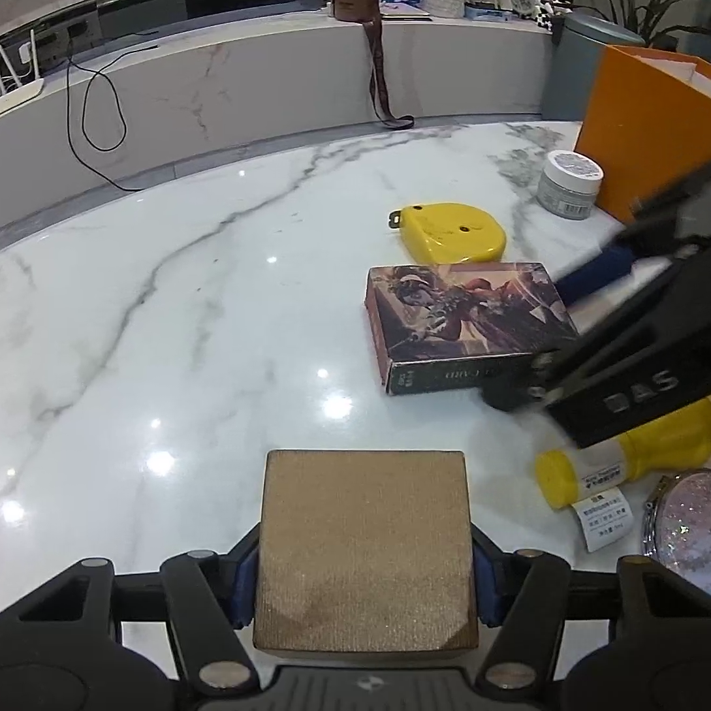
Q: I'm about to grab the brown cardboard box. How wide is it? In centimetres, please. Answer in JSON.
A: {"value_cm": 5.5}
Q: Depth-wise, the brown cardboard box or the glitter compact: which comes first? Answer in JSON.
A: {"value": "brown cardboard box"}
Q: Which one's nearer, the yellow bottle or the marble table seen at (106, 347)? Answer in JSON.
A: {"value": "yellow bottle"}
